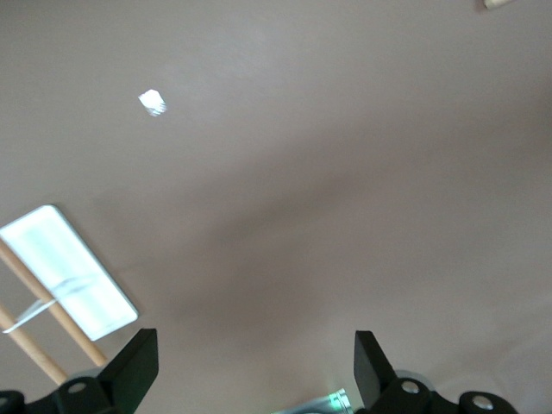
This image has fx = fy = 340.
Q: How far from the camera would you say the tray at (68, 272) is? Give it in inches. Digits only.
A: 22.0
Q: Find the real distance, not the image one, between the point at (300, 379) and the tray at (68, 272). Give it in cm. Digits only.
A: 47.7
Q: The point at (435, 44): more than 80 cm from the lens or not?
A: Nope.
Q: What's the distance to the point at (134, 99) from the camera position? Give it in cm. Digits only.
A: 49.1
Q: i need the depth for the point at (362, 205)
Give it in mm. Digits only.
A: 570
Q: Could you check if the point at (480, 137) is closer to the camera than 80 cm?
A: Yep.
